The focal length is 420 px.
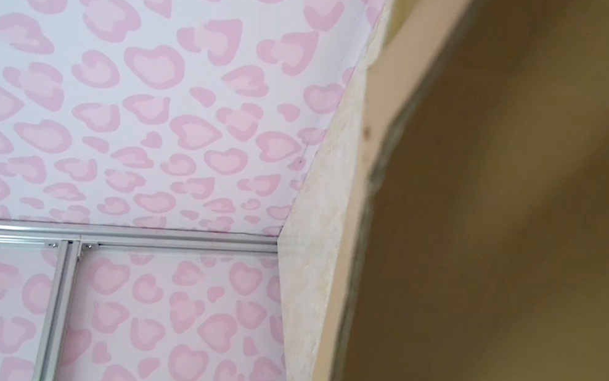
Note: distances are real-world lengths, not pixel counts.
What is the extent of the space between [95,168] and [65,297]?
9.07 inches

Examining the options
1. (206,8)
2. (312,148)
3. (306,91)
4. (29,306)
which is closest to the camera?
(206,8)

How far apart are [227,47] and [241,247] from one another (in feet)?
1.495

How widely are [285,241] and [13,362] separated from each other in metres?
0.489

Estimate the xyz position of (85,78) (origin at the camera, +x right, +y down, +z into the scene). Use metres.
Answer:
(-0.285, -0.135, 0.567)

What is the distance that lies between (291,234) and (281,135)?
0.181 metres

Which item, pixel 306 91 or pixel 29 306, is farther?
pixel 29 306

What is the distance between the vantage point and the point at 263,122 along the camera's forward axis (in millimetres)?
648

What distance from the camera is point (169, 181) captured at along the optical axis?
745 mm

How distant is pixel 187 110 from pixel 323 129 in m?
0.207

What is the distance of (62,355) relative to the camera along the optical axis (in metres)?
0.726

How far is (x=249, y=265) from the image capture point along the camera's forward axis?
35.68 inches

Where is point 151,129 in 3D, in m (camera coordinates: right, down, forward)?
(-0.228, -0.085, 0.644)

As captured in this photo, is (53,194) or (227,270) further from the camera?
(227,270)

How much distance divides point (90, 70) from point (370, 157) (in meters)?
0.583

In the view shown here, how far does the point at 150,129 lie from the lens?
0.644 m

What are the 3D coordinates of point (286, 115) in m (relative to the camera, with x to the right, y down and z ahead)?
(-0.025, -0.105, 0.638)

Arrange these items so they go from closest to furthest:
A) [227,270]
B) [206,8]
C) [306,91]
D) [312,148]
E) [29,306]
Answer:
[206,8] < [306,91] < [312,148] < [29,306] < [227,270]

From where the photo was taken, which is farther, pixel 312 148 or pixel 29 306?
pixel 29 306

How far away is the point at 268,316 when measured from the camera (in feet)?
2.821

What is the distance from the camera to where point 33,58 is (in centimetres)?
54.1

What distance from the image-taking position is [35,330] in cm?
73.3

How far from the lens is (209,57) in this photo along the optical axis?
1.808ft
